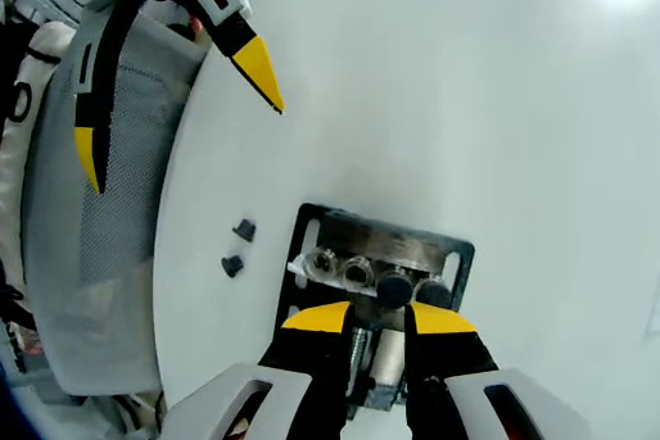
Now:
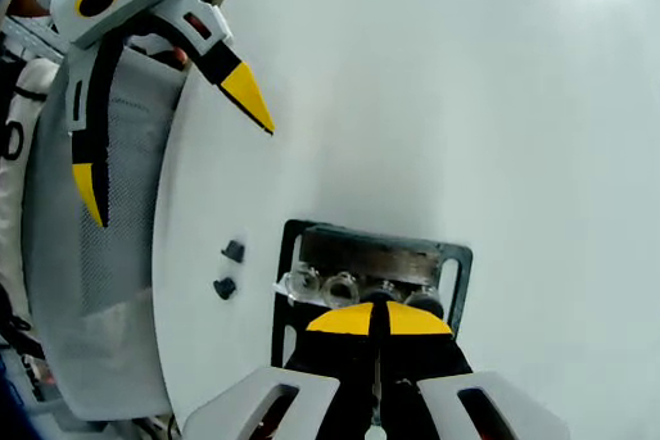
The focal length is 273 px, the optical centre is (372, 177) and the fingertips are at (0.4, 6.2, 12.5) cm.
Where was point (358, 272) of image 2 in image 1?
[371, 257]
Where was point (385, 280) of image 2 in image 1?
[397, 265]
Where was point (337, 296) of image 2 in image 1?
[351, 280]
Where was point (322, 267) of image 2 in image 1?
[338, 250]
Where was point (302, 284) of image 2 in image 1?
[317, 265]
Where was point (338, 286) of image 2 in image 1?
[353, 269]
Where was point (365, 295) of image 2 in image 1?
[381, 280]
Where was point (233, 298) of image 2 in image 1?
[239, 276]
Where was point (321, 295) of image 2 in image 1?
[336, 277]
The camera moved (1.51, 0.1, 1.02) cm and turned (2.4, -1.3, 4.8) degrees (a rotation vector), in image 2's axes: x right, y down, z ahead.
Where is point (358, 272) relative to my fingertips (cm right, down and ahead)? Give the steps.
In image 1: (371, 257)
Lens distortion: small
Without the rotation = (371, 257) rotated by (-2.4, 1.3, -4.8) degrees = (384, 269)
Shift in x = 384 - 358 = 26 px
Pixels from centre = 384 - 372 = 12 px
Depth = (focal length × move right - pixels from centre × move ahead) / shift = (273 × 1.51 - 12 × 1.02) / 26 = (412.23 - 12.24) / 26 = 399.99 / 26 = 15.4 cm
Right of the camera ≈ -0.8 cm
Down from the camera ≈ 5.6 cm
From the fingertips = (right, down, depth) - fingertips = (-0.8, 5.6, 15.4) - (0.4, 6.2, 12.5) = (-1.2, -0.6, 2.9) cm
Between the fingers? no
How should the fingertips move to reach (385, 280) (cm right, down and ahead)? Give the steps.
In image 1: (397, 265)
Lens distortion: small
Without the rotation = (397, 265) rotated by (-2.4, 1.3, -4.8) degrees = (412, 275)
Shift in x = 412 - 385 = 27 px
Pixels from centre = 412 - 372 = 40 px
Depth = (focal length × move right - pixels from centre × move ahead) / shift = (273 × 1.51 - 40 × 1.02) / 27 = (412.23 - 40.8) / 27 = 371.43 / 27 = 13.8 cm
Right of the camera ≈ 0.7 cm
Down from the camera ≈ 5.4 cm
From the fingertips = (right, down, depth) - fingertips = (0.7, 5.4, 13.8) - (0.4, 6.2, 12.5) = (0.3, -0.8, 1.3) cm
Between the fingers? maybe
